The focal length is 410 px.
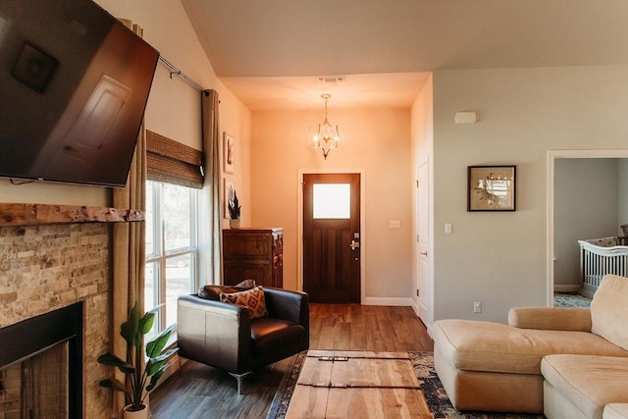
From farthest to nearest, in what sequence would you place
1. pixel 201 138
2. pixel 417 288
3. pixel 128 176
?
pixel 417 288, pixel 201 138, pixel 128 176

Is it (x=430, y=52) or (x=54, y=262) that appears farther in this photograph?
(x=430, y=52)

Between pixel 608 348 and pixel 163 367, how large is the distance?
3.08 meters

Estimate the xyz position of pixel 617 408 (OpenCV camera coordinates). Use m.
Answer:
(1.51, 0.99, 2.04)

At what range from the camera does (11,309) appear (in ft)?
6.21

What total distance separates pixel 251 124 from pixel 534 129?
392cm

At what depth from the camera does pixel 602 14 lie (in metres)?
3.84

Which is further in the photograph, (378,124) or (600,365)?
(378,124)

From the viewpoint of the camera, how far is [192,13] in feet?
12.9

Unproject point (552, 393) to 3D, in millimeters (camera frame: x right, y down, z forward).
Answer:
(1553, 1199, 2660)

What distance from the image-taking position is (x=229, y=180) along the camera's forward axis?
5305mm

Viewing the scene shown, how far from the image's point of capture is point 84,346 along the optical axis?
2.41 meters

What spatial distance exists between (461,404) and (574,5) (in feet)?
11.9

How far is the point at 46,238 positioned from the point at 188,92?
7.50 feet

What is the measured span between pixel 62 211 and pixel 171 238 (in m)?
1.91

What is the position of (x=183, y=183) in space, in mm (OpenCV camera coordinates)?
(-1231, -242, 3875)

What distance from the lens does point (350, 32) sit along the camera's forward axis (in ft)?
13.6

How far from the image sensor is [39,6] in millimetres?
1771

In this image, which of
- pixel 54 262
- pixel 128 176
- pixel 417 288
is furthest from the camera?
pixel 417 288

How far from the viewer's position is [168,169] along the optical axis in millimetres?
3518

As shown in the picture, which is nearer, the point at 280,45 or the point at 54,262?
the point at 54,262

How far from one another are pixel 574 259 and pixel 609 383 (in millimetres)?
5625

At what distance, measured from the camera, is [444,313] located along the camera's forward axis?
4574 mm
